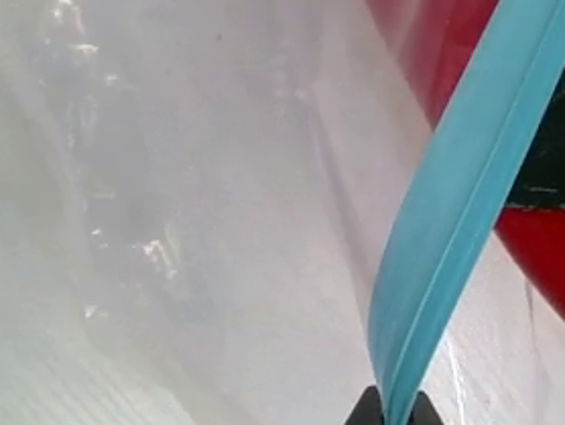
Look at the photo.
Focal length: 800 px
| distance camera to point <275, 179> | 330 millimetres |
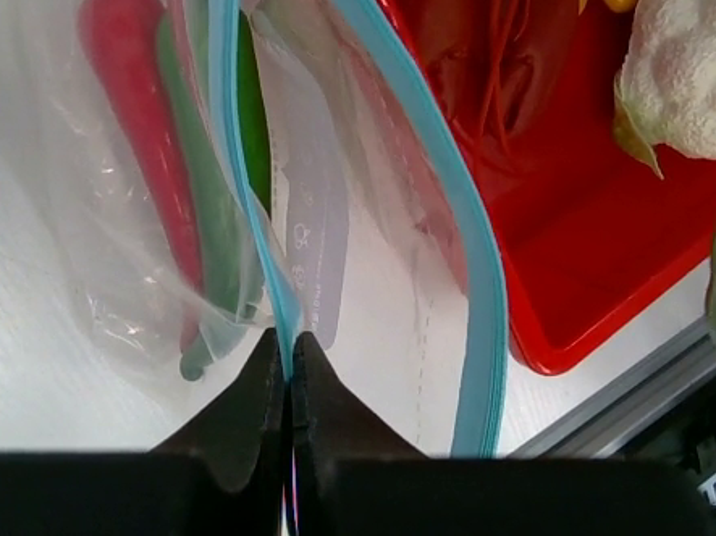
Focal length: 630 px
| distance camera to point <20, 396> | 274 millimetres |
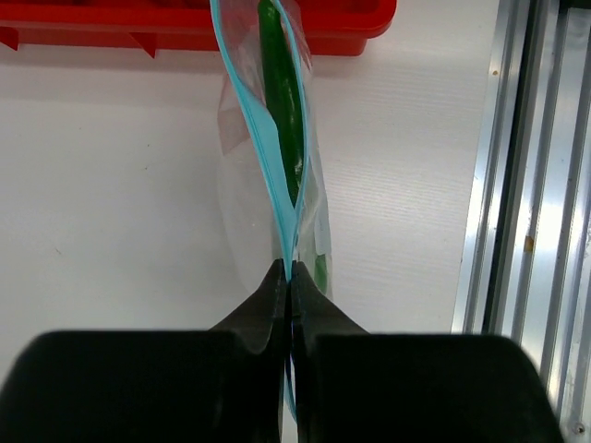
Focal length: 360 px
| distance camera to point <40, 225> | 364 millimetres |
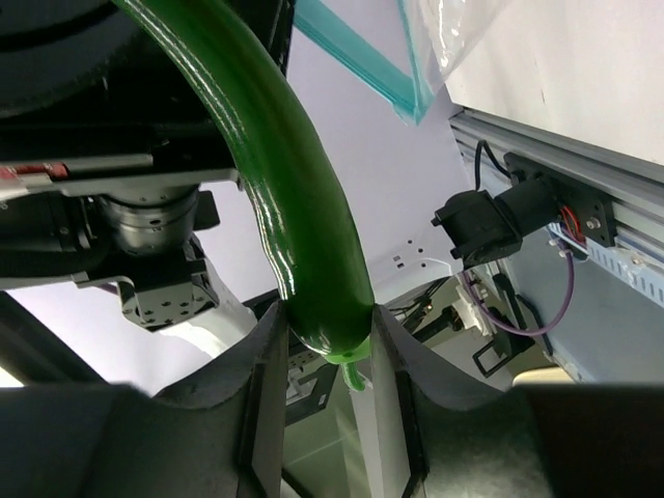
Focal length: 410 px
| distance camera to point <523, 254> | 745 millimetres |
